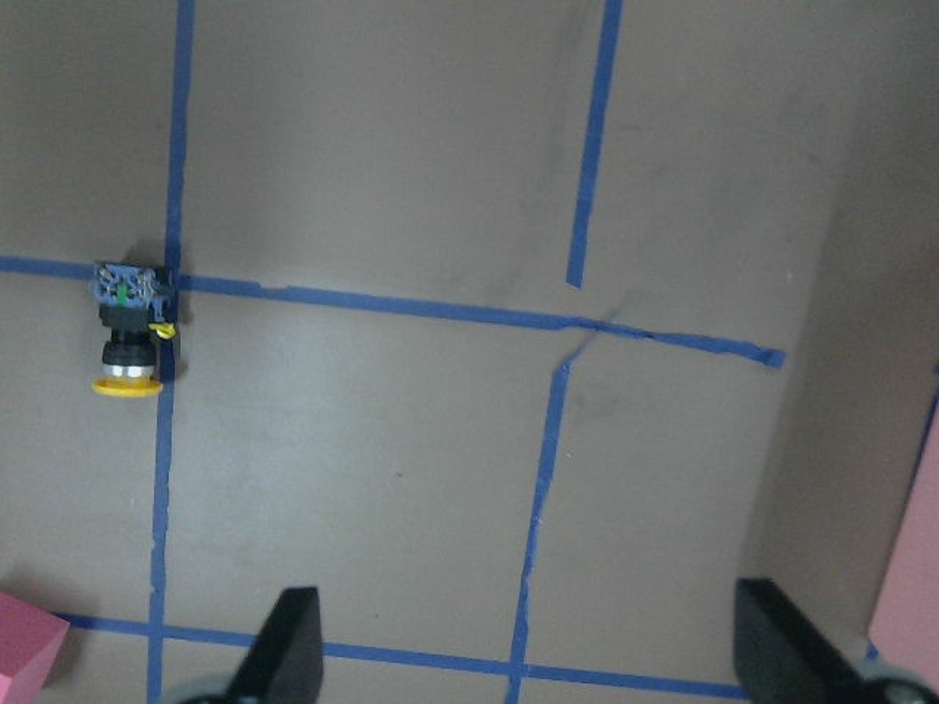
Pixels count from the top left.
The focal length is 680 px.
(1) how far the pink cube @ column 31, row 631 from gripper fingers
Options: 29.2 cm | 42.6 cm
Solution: 42.6 cm
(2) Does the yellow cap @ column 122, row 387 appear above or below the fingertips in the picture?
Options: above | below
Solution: above
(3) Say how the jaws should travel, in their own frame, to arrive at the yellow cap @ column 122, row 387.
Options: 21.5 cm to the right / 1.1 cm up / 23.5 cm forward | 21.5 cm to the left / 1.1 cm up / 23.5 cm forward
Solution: 21.5 cm to the left / 1.1 cm up / 23.5 cm forward
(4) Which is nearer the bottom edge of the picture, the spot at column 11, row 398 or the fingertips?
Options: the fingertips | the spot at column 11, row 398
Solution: the fingertips
